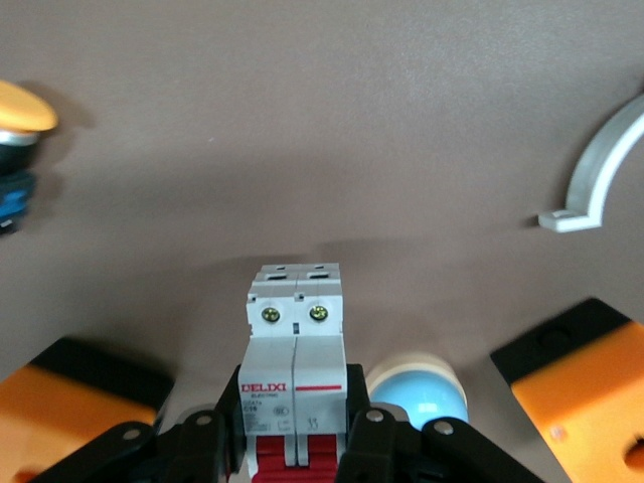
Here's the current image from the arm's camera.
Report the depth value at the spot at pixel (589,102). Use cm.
19.3 cm
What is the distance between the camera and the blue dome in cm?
21.5 cm
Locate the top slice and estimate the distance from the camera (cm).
not visible
